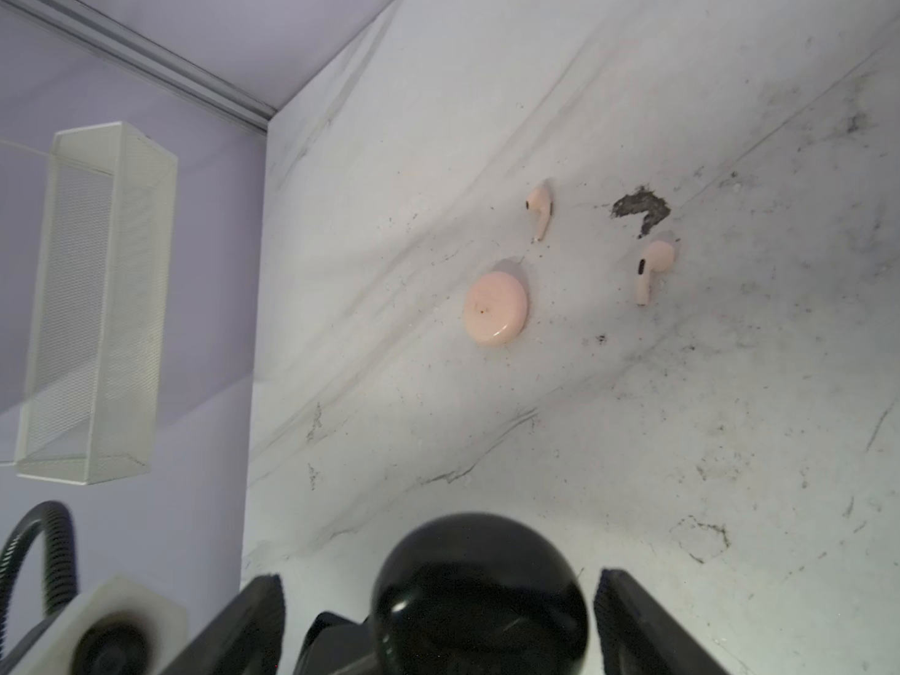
<question>From the camera's own point of view, is the dark stain toward its left or right?
a) left
b) right</question>
<answer>b</answer>
<question>Panning which way, left or right, would be a mistake if you want the dark stain centred in the shot?
a) right
b) left</question>
<answer>b</answer>
